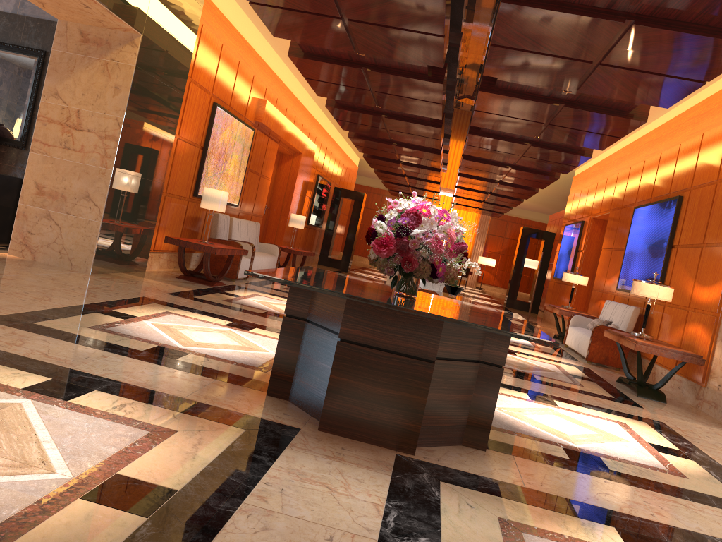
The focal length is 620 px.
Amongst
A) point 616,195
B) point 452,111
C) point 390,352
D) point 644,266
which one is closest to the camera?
point 390,352

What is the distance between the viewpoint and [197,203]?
965 centimetres

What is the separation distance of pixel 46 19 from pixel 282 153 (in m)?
6.96

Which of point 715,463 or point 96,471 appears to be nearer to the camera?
point 96,471

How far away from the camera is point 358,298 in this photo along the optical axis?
3.11 m

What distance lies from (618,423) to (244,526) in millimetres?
4011

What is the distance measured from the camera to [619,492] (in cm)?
335

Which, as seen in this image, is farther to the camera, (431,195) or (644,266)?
(431,195)

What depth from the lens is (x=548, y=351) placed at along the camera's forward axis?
30.6 feet

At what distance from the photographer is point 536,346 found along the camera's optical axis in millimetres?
9762

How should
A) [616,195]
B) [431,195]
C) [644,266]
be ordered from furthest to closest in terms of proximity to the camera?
[431,195]
[616,195]
[644,266]

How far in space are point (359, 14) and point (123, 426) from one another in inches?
195

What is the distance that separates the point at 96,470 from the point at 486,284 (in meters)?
29.0

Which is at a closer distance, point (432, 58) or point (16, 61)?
point (432, 58)

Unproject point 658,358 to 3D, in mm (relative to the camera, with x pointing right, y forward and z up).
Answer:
(3949, 8301, -1489)

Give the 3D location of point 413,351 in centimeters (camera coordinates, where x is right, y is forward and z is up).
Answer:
(27, 322, -54)

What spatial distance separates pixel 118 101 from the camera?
7002 mm

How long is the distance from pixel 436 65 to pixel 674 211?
13.3 feet

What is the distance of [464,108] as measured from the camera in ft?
42.5

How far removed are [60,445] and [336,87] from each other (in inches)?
320

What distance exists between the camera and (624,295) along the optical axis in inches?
410

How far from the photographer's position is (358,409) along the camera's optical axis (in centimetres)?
325

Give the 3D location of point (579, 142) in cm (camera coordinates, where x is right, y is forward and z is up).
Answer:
(345, 988, 164)
